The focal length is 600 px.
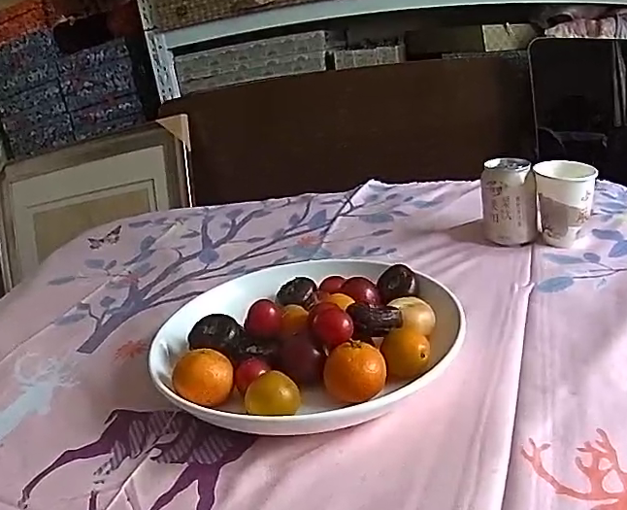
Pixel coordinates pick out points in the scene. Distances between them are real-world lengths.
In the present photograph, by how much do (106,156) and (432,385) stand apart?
4.425 ft

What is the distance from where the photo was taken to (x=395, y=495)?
338 mm

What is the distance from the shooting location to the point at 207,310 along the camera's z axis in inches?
21.94

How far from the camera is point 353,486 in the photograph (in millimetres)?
353

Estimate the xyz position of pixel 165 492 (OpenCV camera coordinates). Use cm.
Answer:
(-10.0, 15.8, 37.2)

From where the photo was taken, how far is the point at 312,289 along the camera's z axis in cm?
56.1

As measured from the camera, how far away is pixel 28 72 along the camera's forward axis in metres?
1.645

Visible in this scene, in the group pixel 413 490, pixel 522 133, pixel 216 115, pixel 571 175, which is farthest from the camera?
pixel 216 115

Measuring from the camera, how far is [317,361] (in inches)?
17.27

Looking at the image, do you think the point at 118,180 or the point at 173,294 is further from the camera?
the point at 118,180

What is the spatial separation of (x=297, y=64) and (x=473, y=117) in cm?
45.9

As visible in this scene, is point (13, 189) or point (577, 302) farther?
point (13, 189)

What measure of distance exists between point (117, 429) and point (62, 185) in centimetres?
131.6

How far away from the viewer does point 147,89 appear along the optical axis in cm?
164.2

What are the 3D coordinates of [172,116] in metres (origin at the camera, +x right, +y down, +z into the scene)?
(-0.367, -0.378, 1.537)

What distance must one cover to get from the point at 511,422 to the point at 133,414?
294 mm

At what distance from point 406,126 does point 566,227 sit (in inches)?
33.20

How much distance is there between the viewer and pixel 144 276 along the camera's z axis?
744 mm

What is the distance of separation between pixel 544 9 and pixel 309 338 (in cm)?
132.0

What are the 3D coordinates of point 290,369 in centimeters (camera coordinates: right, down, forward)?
(-1.7, 8.6, 44.4)

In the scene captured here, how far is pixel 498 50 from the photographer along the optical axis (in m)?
1.384

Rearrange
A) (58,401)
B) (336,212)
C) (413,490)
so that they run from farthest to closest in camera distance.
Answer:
(336,212), (58,401), (413,490)

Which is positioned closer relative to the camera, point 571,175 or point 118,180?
point 571,175
